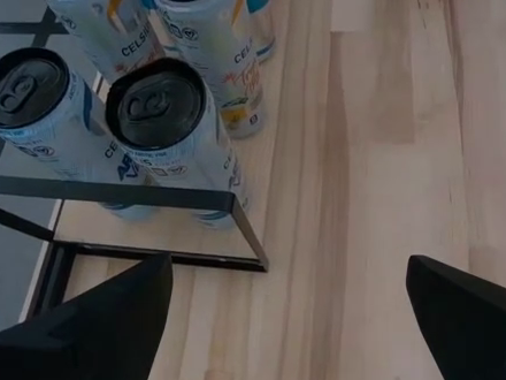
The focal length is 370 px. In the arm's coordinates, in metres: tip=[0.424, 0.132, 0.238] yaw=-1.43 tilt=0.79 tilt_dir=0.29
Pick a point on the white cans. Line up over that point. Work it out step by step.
White cans: pixel (166, 115)
Where the gripper would land: (319, 348)
Offset right in the picture: about -0.067 m
Offset up in the picture: about 0.093 m
Picture right, in the arm's axes = (cos(yaw), sin(yaw)) = (cos(-1.43), sin(-1.43)) = (0.140, -0.990)
Picture up, in the arm's axes = (-sin(yaw), cos(yaw)) = (0.990, 0.140)
Move = offset right * picture right + offset up * picture up = -0.067 * (0.140, -0.990) + 0.093 * (0.990, 0.140) = (0.083, 0.079) m
New position = tip + move = (0.424, 0.132) + (0.083, 0.079) = (0.507, 0.211) m
Distance to move = sqrt(0.083^2 + 0.079^2) = 0.115 m
Already lined up (within 0.02 m)? 0.115 >= 0.02, so no
